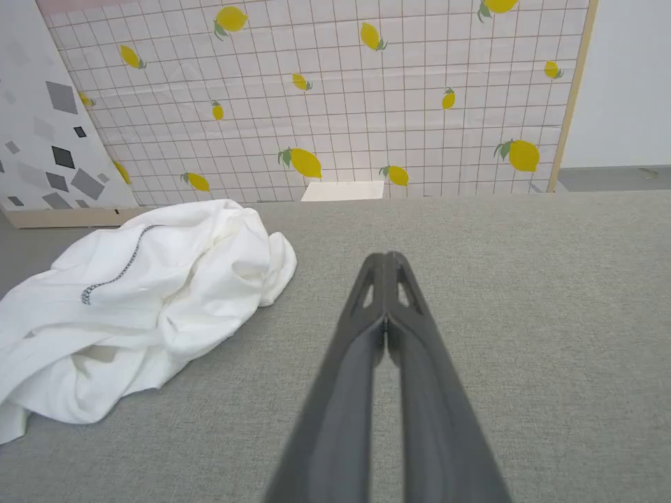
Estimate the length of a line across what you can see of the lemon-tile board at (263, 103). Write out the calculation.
True span ≈ 123.3 cm
Edges: (85, 103), (566, 103)
Span in pixels = 566 - 85 = 481 px
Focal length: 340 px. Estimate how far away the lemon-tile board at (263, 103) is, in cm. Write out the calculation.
Depth = focal length · true span / span in pixels = 340 · 123.3 / 481 = 87.2 cm
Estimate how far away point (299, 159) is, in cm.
94.5
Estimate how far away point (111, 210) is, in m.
1.086
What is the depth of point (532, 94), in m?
0.805
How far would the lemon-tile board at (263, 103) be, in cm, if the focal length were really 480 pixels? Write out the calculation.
Depth = focal length · true span / span in pixels = 480 · 123.3 / 481 = 123.0 cm
